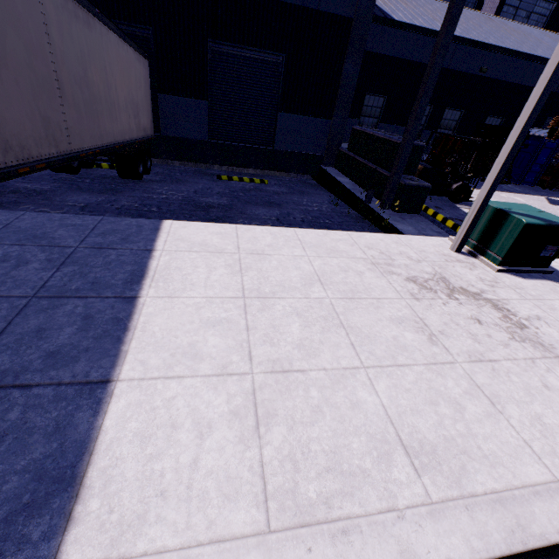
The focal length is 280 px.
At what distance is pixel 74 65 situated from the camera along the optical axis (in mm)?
5238

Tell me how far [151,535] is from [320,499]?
114 cm

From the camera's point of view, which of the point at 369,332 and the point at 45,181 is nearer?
the point at 369,332

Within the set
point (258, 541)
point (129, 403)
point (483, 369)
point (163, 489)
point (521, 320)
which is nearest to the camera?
point (258, 541)

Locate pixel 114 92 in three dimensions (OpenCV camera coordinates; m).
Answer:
(-4.27, -4.86, 7.25)

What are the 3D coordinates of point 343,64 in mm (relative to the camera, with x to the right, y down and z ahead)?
(2684, -9003, 11688)

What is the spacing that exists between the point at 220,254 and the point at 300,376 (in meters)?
2.63

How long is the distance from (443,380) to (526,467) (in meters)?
0.92

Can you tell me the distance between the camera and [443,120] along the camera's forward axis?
19625mm

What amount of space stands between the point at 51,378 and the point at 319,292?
10.6 feet

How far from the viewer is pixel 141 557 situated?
5.42 ft

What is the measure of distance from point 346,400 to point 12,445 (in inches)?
106

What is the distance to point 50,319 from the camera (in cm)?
307

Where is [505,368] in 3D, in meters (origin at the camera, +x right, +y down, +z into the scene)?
(2.77, 1.09, 3.43)

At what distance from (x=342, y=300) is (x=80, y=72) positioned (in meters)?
6.63

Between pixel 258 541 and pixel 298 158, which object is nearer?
pixel 258 541

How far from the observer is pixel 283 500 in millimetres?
1992

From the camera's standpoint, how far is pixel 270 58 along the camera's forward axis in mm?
11367

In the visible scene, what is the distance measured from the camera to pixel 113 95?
23.4ft

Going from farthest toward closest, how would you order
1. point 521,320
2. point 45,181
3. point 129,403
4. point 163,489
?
1. point 45,181
2. point 521,320
3. point 129,403
4. point 163,489

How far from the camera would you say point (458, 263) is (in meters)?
5.82

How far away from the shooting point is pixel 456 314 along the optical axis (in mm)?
4258

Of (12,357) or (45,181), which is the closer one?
(12,357)
